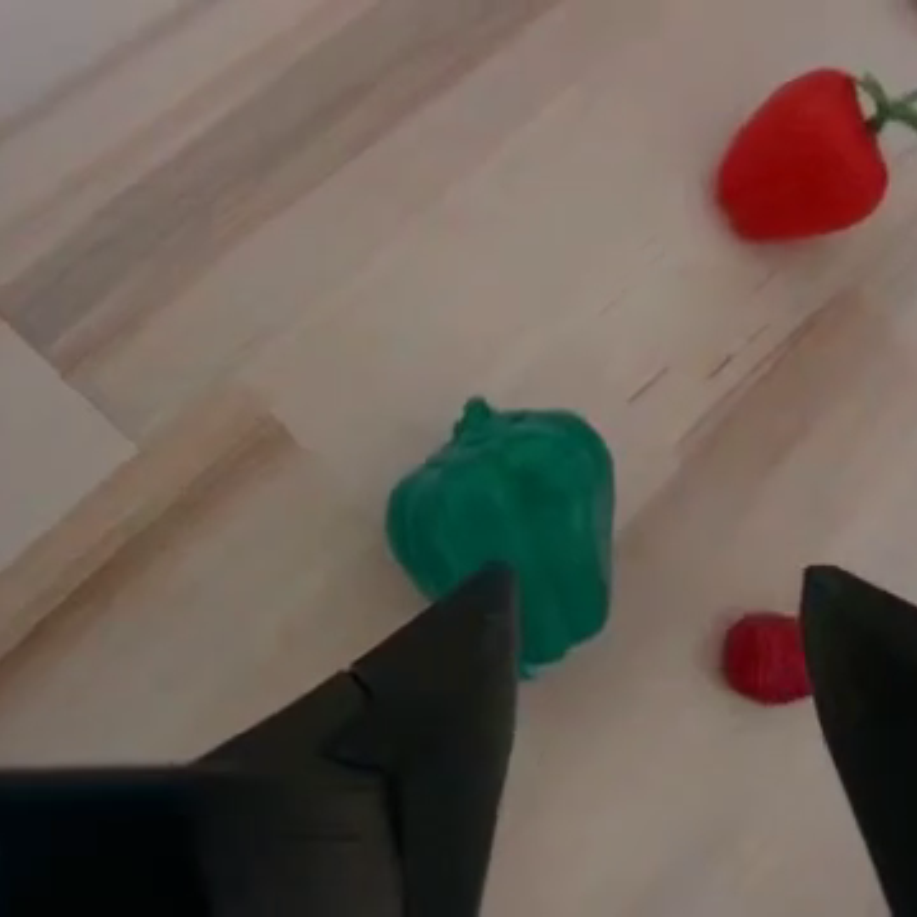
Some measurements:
Which direction should the small red cherry @ (767, 655) be nudged, right or left, to bring it sideways toward the green pepper @ (508, 520) in the picture? Answer in JSON. Answer: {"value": "left"}
Dragging the mouse pointer from the small red cherry @ (767, 655) to the green pepper @ (508, 520) in this image, which way would it move, left or right? Answer in JSON. Answer: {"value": "left"}
